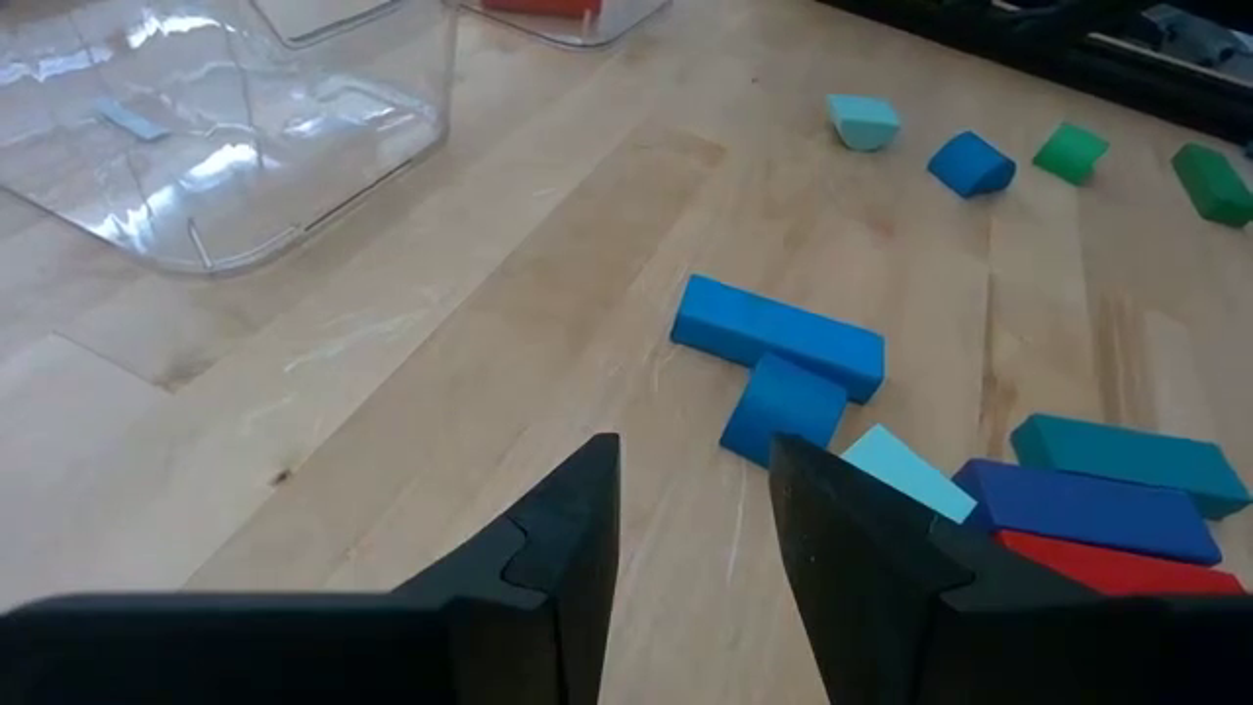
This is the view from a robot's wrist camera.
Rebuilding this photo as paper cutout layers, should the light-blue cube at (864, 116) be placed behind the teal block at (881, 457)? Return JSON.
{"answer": "yes"}
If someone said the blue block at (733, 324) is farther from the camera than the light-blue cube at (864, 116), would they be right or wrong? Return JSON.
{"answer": "wrong"}
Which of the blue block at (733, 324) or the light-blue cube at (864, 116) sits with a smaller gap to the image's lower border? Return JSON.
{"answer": "the blue block"}
